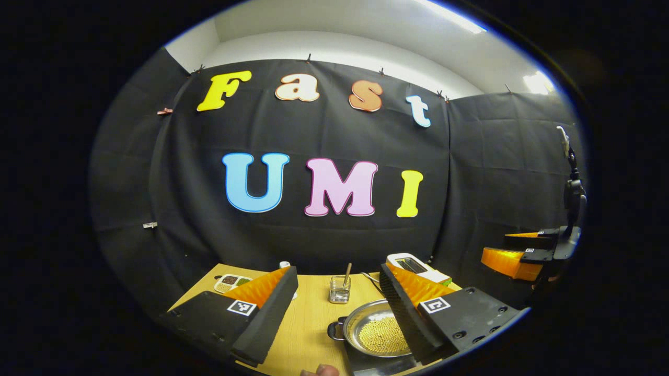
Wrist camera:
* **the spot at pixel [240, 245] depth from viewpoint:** 0.701 m.
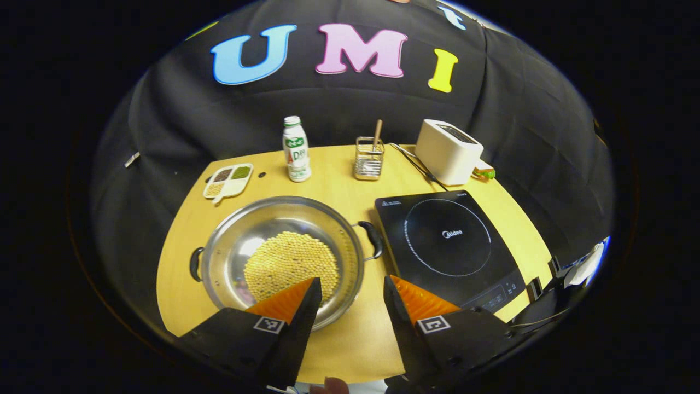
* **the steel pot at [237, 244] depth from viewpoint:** 0.288 m.
